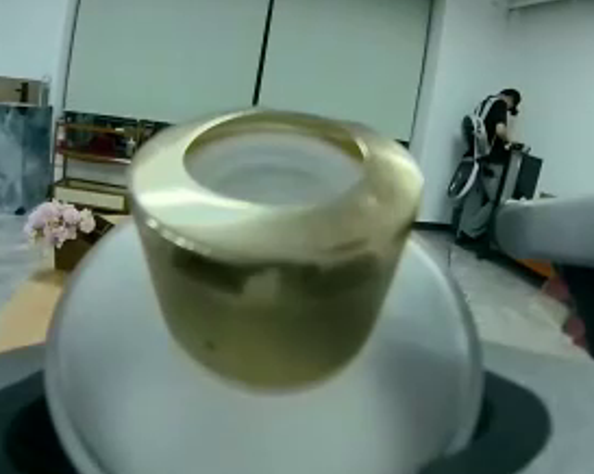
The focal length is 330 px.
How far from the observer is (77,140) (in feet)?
7.459

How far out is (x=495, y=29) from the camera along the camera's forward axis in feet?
9.431

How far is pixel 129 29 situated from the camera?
209.7 cm

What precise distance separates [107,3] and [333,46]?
2053mm

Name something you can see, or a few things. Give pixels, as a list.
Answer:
- gold cap (270, 240)

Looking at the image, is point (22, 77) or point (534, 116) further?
point (534, 116)

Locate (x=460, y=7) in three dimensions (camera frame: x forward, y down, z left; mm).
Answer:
(2668, -2183, -1739)

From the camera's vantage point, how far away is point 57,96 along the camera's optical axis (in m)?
2.039

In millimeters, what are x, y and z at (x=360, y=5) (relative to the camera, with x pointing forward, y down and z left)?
(2579, -2112, -665)

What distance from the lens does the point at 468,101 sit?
3086mm

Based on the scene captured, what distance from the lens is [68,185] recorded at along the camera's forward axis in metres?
2.171

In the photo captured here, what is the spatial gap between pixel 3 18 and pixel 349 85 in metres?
3.120

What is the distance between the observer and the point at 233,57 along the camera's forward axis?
8.079 ft

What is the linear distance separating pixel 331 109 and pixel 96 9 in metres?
2.285

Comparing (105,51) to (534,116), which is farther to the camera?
(534,116)

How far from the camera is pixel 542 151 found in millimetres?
2898

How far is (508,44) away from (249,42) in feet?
9.446
